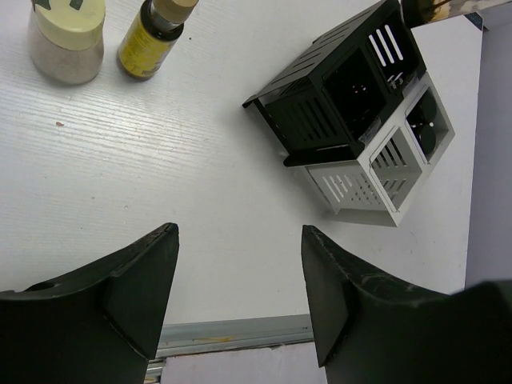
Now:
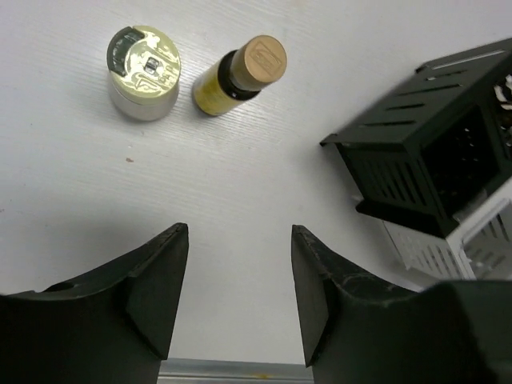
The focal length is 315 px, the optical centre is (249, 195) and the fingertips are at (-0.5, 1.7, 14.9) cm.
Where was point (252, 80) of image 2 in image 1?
[175, 8]
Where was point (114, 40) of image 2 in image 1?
out of view
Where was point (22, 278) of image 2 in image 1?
out of view
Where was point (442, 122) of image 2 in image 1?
[335, 60]
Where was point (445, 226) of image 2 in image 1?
[355, 147]
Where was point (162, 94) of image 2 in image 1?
[89, 30]
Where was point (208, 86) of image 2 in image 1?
[132, 36]
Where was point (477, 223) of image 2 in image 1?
[378, 145]
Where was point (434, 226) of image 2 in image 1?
[347, 152]
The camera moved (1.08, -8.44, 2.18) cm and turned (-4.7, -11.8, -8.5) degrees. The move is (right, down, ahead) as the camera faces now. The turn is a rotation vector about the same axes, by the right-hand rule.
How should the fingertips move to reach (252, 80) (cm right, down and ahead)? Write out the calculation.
In image 1: (175, 8)
Lens distortion: small
Corrected for the turn = (175, 8) rotated by (4.7, 11.8, 8.5) degrees = (270, -29)
Parallax in y = -29 − 80 = -109 px
Pixels from centre = -29 − 195 = -224 px
Depth = (focal length × move down − pixels from centre × move ahead) ÷ parallax = (315 × (-8.44) − (-224) × 2.18) ÷ (-109) = (-2658.6 − (-488.32)) ÷ (-109) = -2170.28 ÷ (-109) = 19.9 cm
Right of the camera = (x − centre x) × depth ÷ focal length = (252 − 249) × 19.9 ÷ 315 = 0.2 cm
Down from the camera = (y − centre y) × depth ÷ focal length = (80 − 195) × 19.9 ÷ 315 = -7.3 cm
Offset = (right, down, depth) − fingertips = (0.2, -7.3, 19.9) − (-0.5, 1.7, 14.9) = (0.7, -9.0, 5.0) cm
Between the fingers? no
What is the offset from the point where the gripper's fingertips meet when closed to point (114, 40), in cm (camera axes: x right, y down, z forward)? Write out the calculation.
In image 1: out of view, so can't triangulate
Depth by eye ≈ 19.8 cm
Right of the camera = (x − centre x) × depth ÷ focal length = (114 − 249) × 19.8 ÷ 315 = -8.5 cm
Down from the camera = (y − centre y) × depth ÷ focal length = (40 − 195) × 19.8 ÷ 315 = -9.7 cm
Offset = (right, down, depth) − fingertips = (-8.5, -9.7, 19.8) − (-0.5, 1.7, 14.9) = (-8.0, -11.4, 4.9) cm
Between the fingers? no
